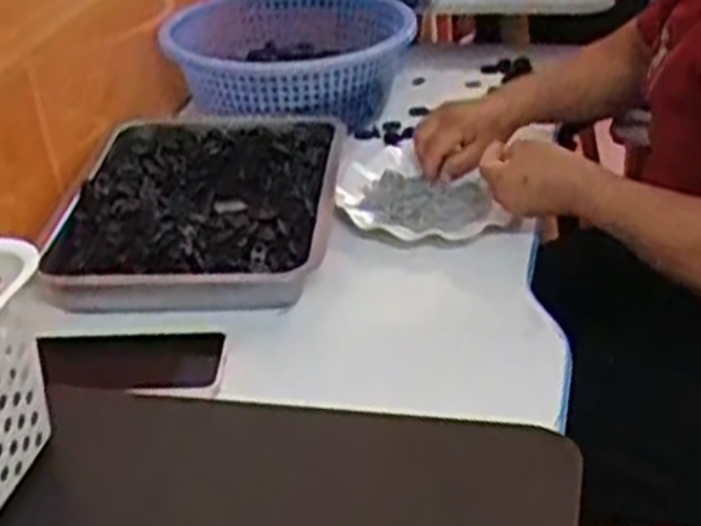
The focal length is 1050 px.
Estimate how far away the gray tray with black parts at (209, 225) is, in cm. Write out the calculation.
Endpoints: (45, 235), (330, 231)
Real size: about 26.3 cm
Size in pixels = sqrt((330 - 45)^2 + (235 - 231)^2) = 285 px
Depth = focal length * real size / size in pixels = 1050 * 26.3 / 285 = 96.9 cm
